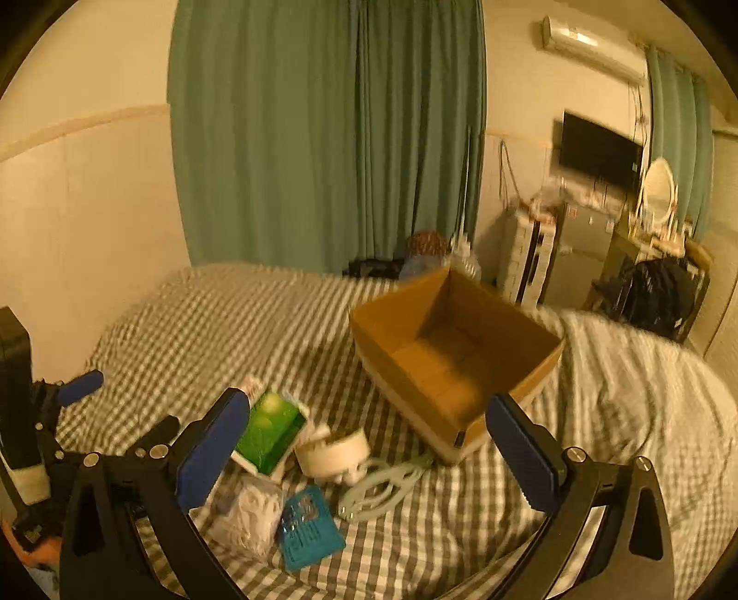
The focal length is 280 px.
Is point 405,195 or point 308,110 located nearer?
point 308,110

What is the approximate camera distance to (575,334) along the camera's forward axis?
0.399m

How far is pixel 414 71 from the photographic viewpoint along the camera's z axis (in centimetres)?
147.4

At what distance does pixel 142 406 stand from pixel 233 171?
2.810 feet

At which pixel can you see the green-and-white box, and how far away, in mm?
(272, 429), 250 mm

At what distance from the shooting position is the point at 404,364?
0.406 meters

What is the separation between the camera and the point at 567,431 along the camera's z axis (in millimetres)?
265

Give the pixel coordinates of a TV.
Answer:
(600, 152)

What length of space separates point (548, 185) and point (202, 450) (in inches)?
85.26

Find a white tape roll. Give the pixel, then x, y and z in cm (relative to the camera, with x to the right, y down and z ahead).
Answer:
(332,453), at (-3.5, 13.9, 24.8)

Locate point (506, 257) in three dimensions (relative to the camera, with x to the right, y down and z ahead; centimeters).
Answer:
(86.6, -32.1, 162.3)

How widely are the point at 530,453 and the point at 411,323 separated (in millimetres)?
356

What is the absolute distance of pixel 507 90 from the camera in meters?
1.338

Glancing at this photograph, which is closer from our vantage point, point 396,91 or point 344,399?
point 344,399

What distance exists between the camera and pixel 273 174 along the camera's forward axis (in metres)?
1.052

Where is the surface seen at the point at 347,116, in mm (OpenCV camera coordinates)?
(-145, -1300, 1604)

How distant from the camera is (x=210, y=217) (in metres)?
0.811

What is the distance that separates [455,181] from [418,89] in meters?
0.752

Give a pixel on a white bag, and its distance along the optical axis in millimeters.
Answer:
(249, 508), 213 millimeters

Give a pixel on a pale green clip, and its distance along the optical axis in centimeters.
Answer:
[383,485], 27.1 centimeters

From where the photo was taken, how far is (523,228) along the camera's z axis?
141.3cm

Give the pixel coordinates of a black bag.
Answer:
(660,290)

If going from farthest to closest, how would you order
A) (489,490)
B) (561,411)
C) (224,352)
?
(224,352), (561,411), (489,490)
